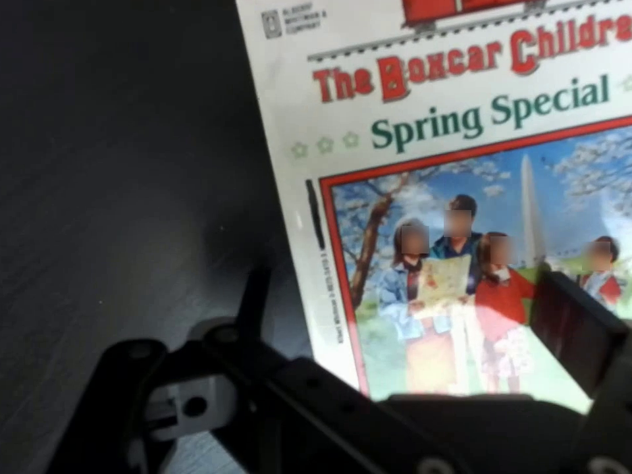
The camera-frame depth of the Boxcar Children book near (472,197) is 16 centimeters.
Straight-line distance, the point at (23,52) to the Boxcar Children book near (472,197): 15 centimeters.
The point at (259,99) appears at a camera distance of 15 centimeters.
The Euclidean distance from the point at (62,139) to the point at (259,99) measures 6 centimeters.
